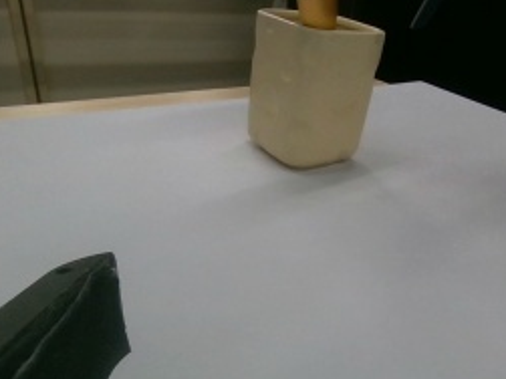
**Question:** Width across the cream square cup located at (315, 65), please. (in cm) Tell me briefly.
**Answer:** The width of the cream square cup located at (315, 65) is 9.6 cm.

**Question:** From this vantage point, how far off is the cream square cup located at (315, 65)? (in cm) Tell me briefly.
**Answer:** The camera sees the cream square cup located at (315, 65) at a depth of 31.0 cm.

